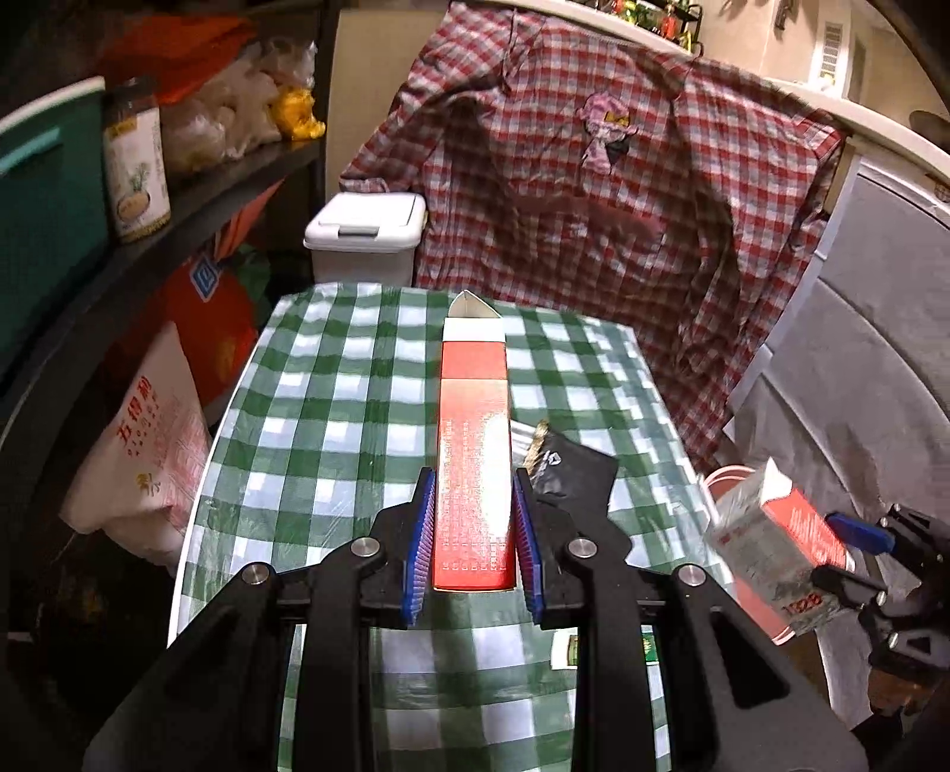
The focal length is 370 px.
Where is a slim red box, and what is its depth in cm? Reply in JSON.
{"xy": [473, 556], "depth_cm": 10.1}
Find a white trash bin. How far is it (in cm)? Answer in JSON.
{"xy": [364, 237], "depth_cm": 51.6}
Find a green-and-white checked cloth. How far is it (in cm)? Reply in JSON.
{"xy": [328, 427], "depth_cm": 29.9}
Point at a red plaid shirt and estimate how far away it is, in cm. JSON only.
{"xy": [687, 242], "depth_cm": 53.2}
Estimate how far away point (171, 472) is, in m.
0.29
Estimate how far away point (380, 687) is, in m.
0.17
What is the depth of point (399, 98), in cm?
50.1
